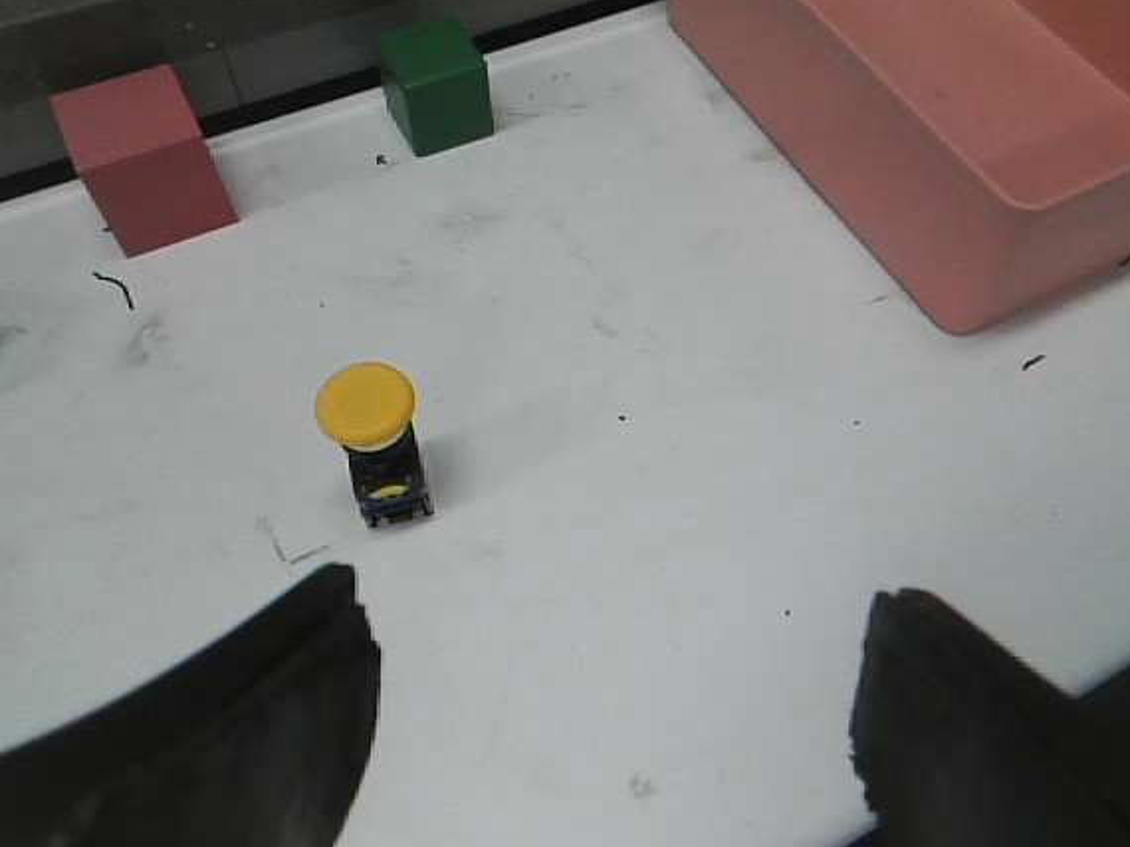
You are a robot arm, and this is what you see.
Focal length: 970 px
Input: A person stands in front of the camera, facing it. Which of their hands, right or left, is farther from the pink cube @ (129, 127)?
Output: left
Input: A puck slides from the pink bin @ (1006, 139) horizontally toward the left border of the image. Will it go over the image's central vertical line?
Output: yes
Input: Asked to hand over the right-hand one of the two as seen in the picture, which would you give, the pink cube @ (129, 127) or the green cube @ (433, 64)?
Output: the green cube
